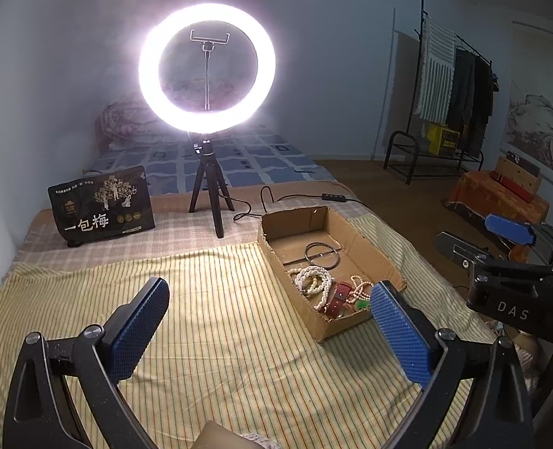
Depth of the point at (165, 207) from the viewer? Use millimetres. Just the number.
582
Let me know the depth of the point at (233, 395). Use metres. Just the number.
0.246
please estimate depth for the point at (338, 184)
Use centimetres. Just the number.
80.7
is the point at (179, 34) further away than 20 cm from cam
yes
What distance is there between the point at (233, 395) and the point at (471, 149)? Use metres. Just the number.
2.828
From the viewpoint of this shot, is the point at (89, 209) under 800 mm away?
yes
